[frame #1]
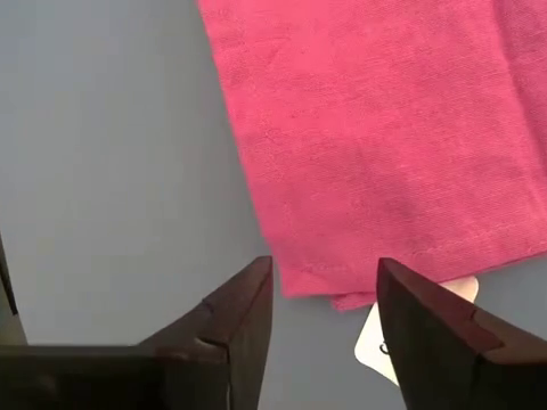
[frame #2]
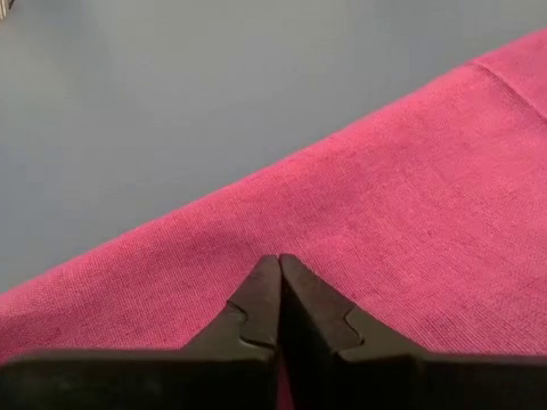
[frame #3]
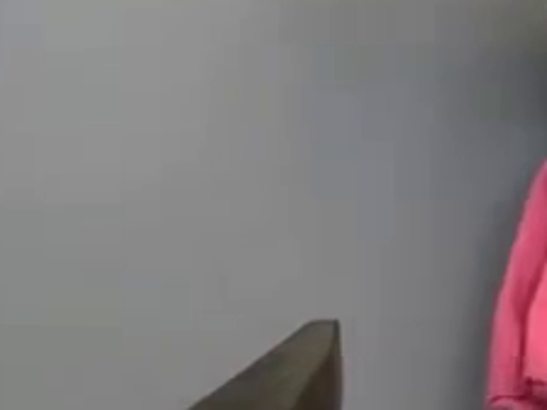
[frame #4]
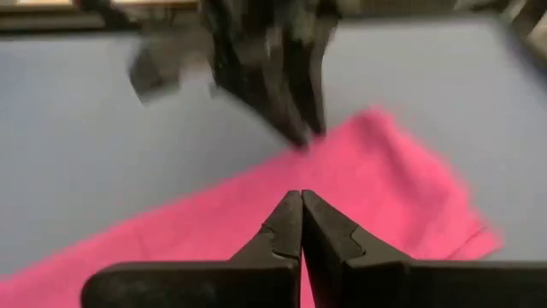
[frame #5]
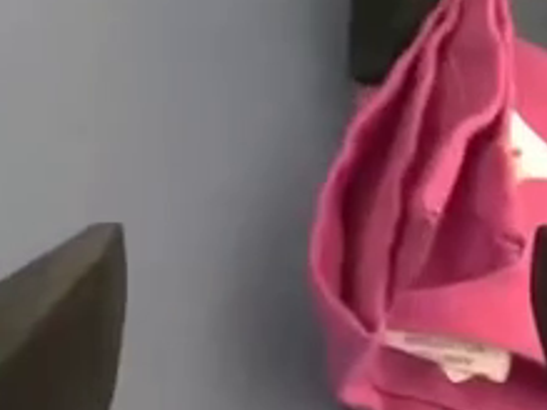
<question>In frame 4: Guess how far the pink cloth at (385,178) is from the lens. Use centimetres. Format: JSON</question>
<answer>{"result_cm": 22.0}</answer>
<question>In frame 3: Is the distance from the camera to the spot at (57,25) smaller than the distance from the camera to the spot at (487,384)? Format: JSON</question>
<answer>{"result": false}</answer>
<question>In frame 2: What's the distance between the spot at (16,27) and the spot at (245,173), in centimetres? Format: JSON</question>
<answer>{"result_cm": 18.8}</answer>
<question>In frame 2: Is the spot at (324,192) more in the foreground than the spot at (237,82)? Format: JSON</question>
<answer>{"result": true}</answer>
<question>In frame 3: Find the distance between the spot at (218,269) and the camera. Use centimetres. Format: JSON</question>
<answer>{"result_cm": 16.7}</answer>
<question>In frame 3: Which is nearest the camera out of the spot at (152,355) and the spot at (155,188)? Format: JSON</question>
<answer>{"result": "spot at (152,355)"}</answer>
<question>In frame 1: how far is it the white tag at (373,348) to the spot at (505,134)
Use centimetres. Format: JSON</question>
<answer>{"result_cm": 9.8}</answer>
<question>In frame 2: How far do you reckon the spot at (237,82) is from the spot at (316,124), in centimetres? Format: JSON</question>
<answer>{"result_cm": 4.5}</answer>
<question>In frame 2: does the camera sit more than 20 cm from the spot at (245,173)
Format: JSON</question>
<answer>{"result": false}</answer>
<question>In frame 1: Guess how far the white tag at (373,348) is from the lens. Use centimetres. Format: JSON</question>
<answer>{"result_cm": 14.9}</answer>
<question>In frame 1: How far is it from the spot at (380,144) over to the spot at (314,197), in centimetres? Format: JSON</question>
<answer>{"result_cm": 3.4}</answer>
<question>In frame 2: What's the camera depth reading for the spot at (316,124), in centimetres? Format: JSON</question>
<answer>{"result_cm": 15.8}</answer>
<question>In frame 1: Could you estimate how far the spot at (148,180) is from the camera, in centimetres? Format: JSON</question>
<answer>{"result_cm": 17.2}</answer>
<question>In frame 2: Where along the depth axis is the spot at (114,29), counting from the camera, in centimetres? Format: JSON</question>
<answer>{"result_cm": 20.5}</answer>
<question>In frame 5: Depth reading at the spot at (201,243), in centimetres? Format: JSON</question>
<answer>{"result_cm": 16.1}</answer>
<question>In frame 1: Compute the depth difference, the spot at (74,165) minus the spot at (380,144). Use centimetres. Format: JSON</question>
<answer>{"result_cm": 3.6}</answer>
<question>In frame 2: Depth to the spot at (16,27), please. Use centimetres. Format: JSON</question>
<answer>{"result_cm": 21.4}</answer>
